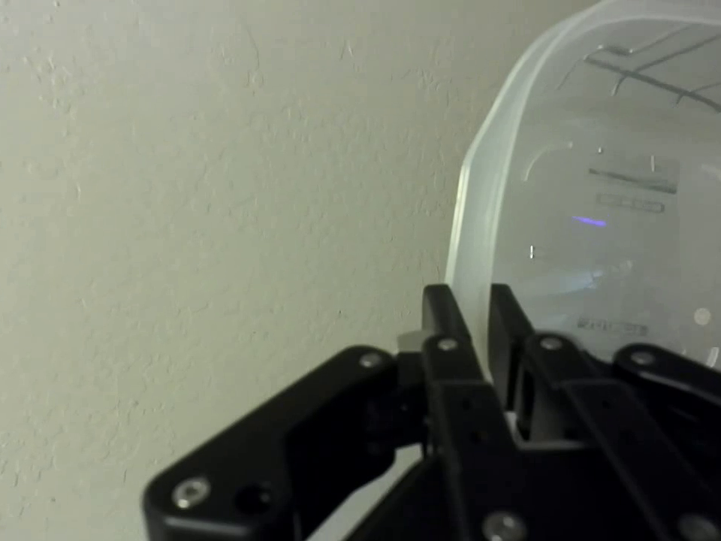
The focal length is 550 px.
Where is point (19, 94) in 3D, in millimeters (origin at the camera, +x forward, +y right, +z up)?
(375, -229, 118)

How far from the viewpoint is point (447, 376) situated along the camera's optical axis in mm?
115

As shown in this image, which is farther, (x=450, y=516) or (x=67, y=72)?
(x=67, y=72)

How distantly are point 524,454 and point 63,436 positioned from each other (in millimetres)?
375

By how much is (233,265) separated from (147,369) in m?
0.099

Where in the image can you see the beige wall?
(150, 225)

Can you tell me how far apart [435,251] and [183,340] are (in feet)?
0.790

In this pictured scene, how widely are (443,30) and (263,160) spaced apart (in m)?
0.232

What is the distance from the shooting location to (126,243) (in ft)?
1.315

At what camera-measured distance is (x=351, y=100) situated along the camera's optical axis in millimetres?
489

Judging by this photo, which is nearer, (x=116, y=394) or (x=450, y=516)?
(x=450, y=516)

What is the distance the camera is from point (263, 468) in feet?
0.294

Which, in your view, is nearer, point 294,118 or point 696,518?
point 696,518

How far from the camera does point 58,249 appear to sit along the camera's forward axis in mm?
381

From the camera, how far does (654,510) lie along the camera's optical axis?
72 millimetres

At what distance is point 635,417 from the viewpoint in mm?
94

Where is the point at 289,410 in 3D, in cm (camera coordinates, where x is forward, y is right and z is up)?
(10.3, -1.3, -2.6)

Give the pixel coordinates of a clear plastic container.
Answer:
[637,196]

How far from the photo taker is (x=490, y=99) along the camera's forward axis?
0.558 meters
